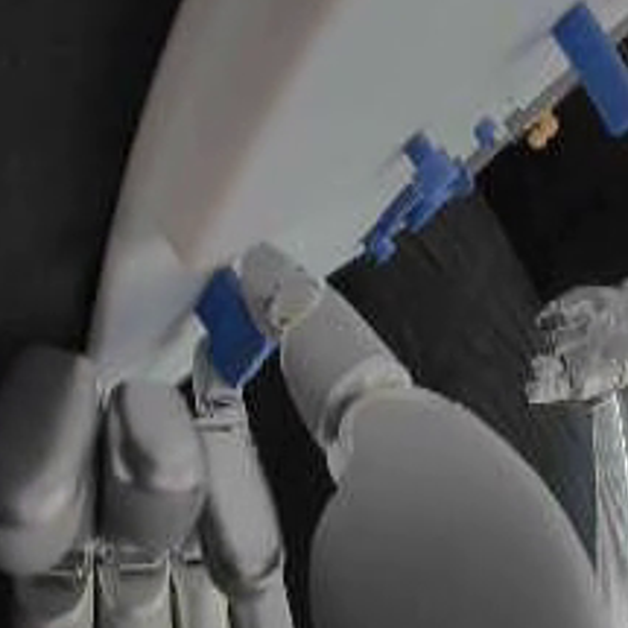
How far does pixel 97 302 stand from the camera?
82 mm

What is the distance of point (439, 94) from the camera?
0.100m

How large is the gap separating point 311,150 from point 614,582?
6.301 feet

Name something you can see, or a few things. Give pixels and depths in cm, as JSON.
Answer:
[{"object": "blue peg", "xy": [229, 325], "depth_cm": 11.8}]

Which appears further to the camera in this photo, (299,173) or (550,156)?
(550,156)

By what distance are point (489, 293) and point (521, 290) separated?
1.790ft

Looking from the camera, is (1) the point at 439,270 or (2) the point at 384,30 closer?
(2) the point at 384,30

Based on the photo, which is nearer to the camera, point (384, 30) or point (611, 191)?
point (384, 30)

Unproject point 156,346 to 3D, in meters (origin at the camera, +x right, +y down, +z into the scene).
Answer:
(-0.051, 0.007, 0.124)

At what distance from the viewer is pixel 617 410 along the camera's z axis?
2.175m

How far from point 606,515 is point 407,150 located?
6.983 feet

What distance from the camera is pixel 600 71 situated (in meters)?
0.104

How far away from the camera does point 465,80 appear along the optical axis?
108 millimetres

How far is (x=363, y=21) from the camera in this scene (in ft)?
0.159

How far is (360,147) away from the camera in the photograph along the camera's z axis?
0.090 metres

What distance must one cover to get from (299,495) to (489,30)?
64.4 centimetres

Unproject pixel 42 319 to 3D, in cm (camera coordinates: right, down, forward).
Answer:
(-5.9, -0.2, 7.5)

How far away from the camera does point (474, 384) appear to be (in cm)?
123.6
